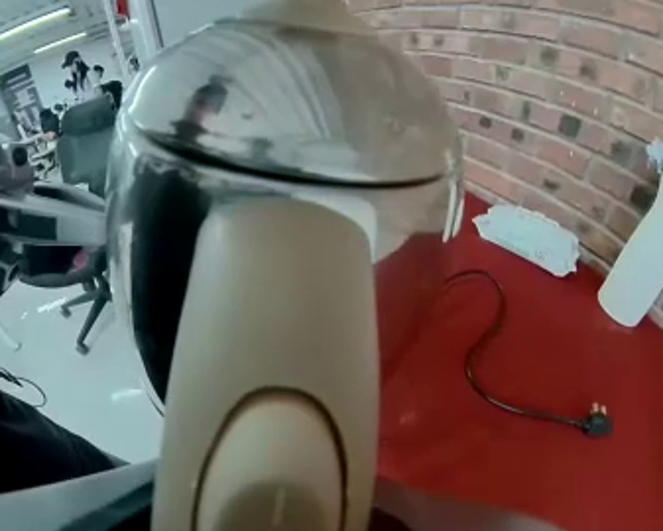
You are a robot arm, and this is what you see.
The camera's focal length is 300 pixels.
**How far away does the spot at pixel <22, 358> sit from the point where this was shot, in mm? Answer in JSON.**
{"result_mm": 983}

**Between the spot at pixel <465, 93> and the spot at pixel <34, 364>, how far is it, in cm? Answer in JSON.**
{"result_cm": 208.8}

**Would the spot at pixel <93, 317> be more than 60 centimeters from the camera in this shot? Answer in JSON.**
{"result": true}

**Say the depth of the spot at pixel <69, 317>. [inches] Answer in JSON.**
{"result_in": 49.3}

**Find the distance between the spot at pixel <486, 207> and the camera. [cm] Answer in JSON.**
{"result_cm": 73.3}

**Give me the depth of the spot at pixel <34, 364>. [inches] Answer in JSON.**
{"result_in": 38.4}

